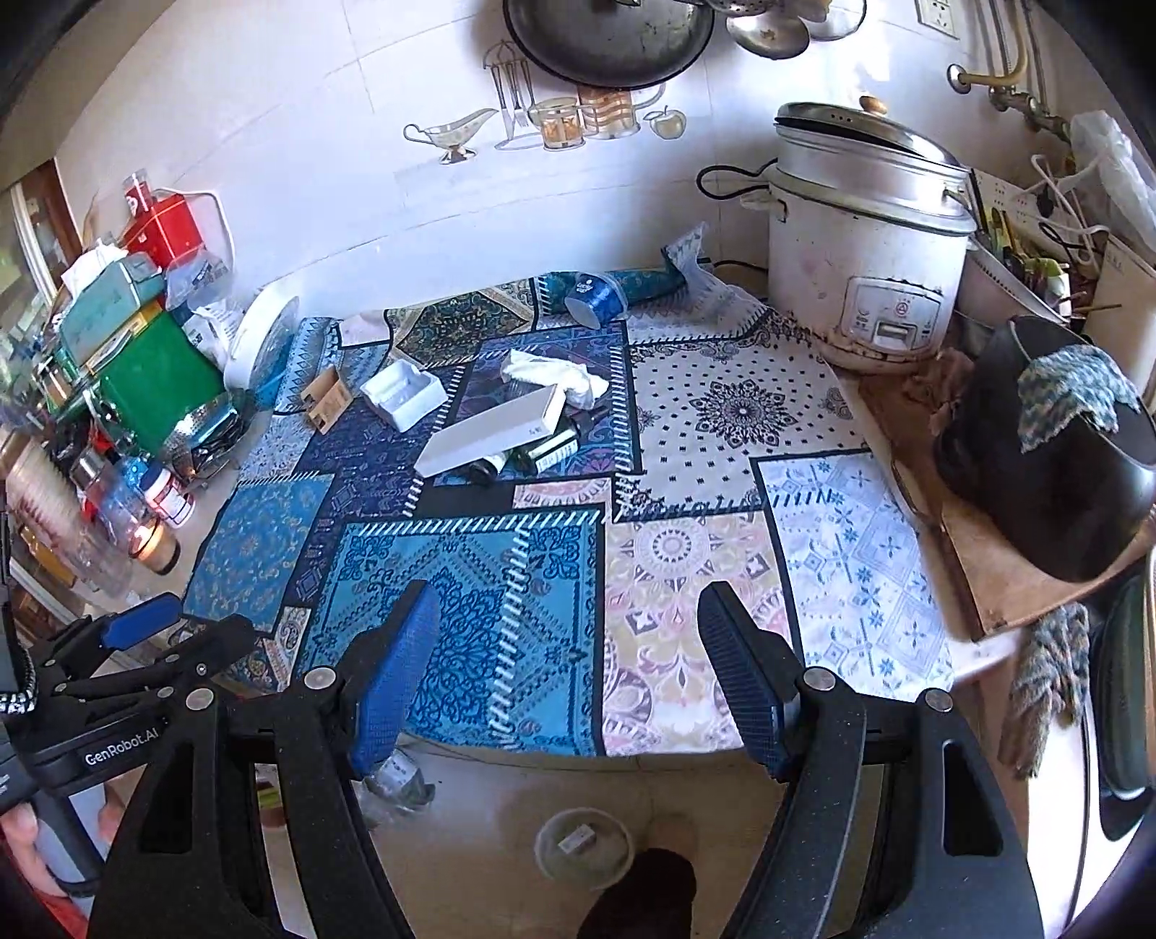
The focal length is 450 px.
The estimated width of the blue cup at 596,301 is 7.1 cm.
